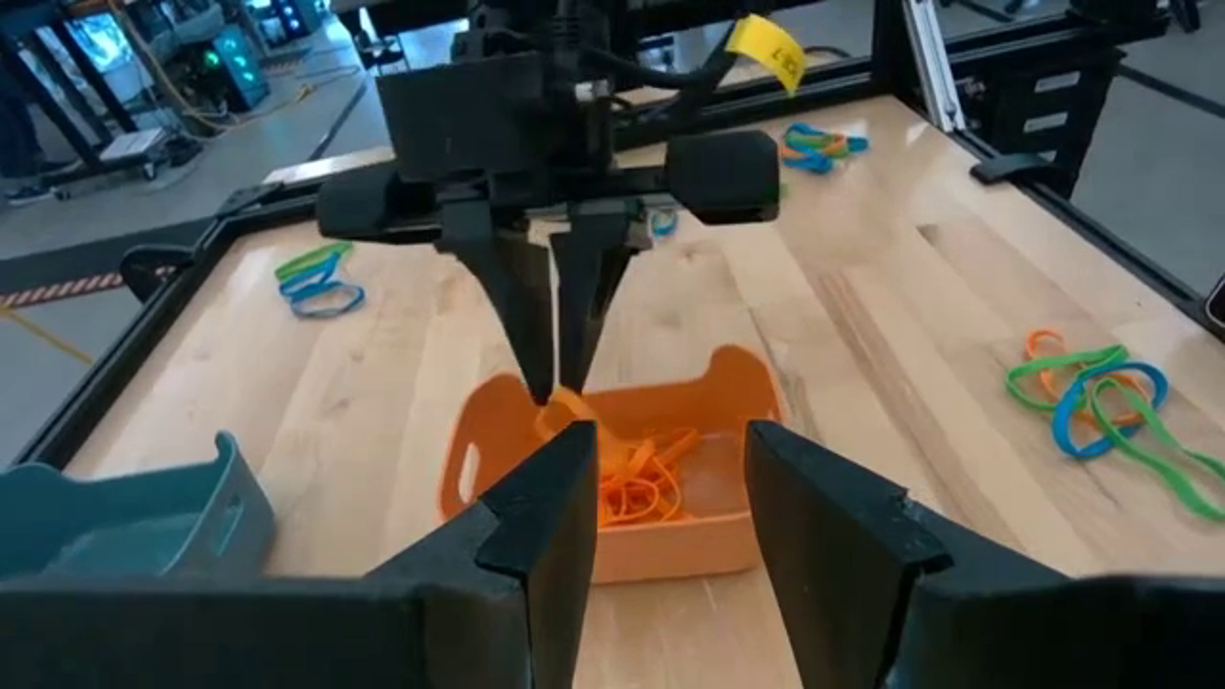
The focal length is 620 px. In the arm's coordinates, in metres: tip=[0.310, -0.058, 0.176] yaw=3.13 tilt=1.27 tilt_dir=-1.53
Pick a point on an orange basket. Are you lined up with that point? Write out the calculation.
Orange basket: at (703, 544)
Where the gripper would land if lowered vertically: below the image
Offset right in the image ≈ 0.000 m
Offset up in the image ≈ 0.078 m
Image right, in the arm's axes = (cos(yaw), sin(yaw)) = (cos(3.13), sin(3.13)) = (-1.000, 0.012)
Image up, in the arm's axes = (-sin(yaw), cos(yaw)) = (-0.012, -1.000)
Move = offset right * image right + offset up * image up = 0.000 * (-1.000, 0.012) + 0.078 * (-0.012, -1.000) = (-0.001, -0.078) m
Goal = tip + move = (0.310, -0.058) + (-0.001, -0.078) = (0.309, -0.136) m
Length of the move = sqrt((-0.001)^2 + (-0.078)^2) = 0.078 m
Lined up (within 0.02 m)? 0.078 >= 0.02, so no
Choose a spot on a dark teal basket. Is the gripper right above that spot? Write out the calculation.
Dark teal basket: at (66, 534)
Where the gripper would land if lowered vertically: below the image
Offset right in the image ≈ -0.365 m
Offset up in the image ≈ 0.143 m
Image right, in the arm's axes = (cos(yaw), sin(yaw)) = (cos(3.13), sin(3.13)) = (-1.000, 0.012)
Image up, in the arm's axes = (-sin(yaw), cos(yaw)) = (-0.012, -1.000)
Move = offset right * image right + offset up * image up = -0.365 * (-1.000, 0.012) + 0.143 * (-0.012, -1.000) = (0.363, -0.147) m
Goal = tip + move = (0.310, -0.058) + (0.363, -0.147) = (0.673, -0.205) m
Length of the move = sqrt(0.363^2 + (-0.147)^2) = 0.392 m
Lined up (within 0.02 m)? 0.392 >= 0.02, so no
